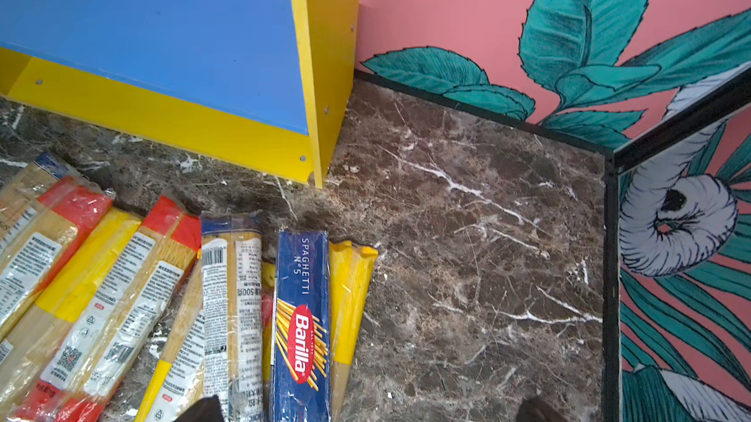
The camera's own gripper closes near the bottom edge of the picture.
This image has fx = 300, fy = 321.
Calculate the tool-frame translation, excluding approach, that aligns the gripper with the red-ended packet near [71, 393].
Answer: 350 millimetres left and 217 millimetres down
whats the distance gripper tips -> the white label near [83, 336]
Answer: 447 millimetres
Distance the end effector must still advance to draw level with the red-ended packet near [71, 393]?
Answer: 173 millimetres
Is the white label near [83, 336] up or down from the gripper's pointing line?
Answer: down
